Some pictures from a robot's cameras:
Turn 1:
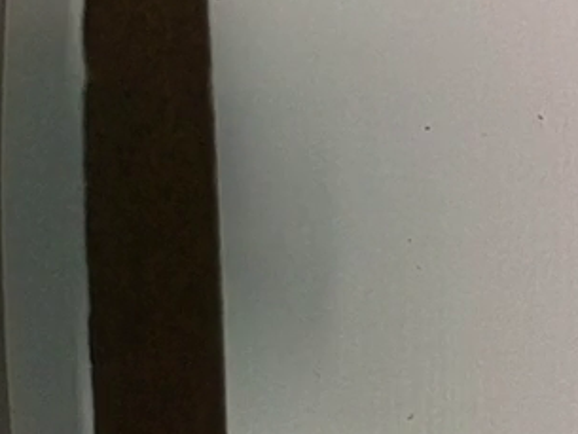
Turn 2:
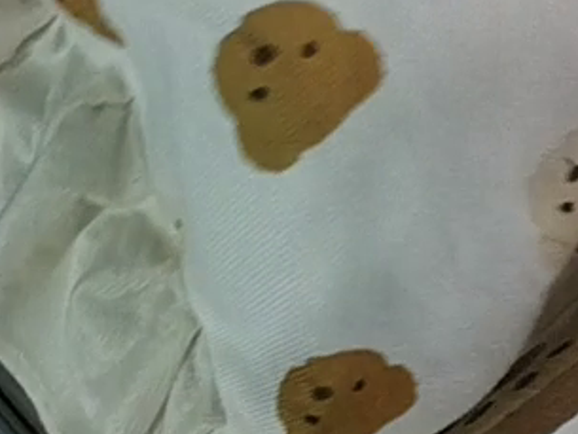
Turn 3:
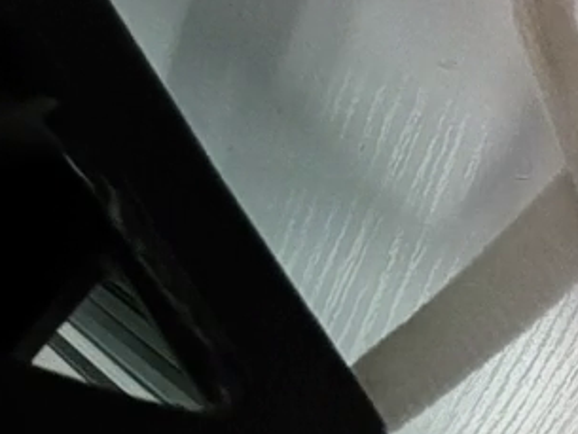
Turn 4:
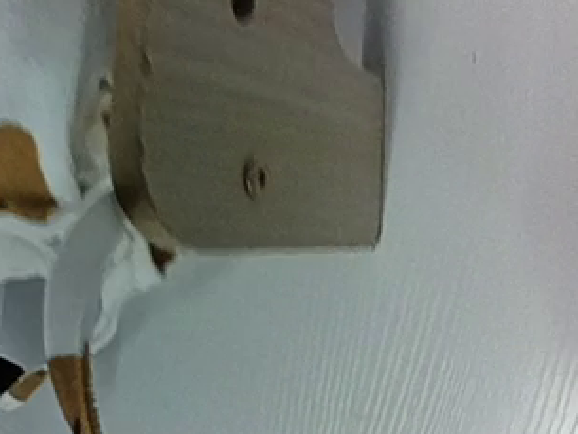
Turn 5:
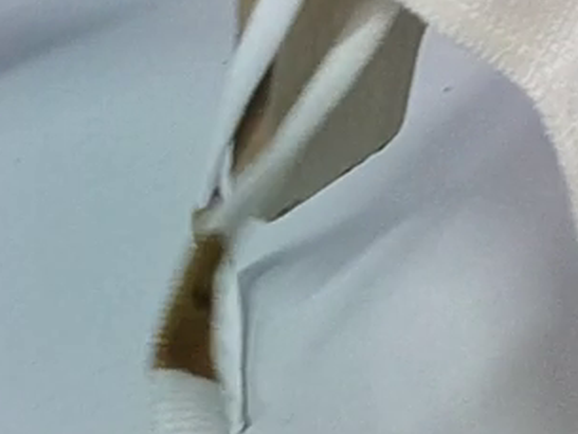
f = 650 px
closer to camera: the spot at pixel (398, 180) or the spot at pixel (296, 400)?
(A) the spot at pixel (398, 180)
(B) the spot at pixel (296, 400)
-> B
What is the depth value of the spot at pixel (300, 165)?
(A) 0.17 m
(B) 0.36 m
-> A
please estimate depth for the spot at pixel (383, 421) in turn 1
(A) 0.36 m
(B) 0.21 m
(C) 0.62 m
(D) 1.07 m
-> B
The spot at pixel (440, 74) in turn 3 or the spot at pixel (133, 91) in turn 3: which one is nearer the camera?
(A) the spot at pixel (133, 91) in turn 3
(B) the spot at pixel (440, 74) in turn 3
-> A
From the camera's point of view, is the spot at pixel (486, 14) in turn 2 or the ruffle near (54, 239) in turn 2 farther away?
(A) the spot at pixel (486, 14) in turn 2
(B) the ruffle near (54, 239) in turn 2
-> B
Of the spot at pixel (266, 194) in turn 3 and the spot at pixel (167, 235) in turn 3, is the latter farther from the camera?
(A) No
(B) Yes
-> A
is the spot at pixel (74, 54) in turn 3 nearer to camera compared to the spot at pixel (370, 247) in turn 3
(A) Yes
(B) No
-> A
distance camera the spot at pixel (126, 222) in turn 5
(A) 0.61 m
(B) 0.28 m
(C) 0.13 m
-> B
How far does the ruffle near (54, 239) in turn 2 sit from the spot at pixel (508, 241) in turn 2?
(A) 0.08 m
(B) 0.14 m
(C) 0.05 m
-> B
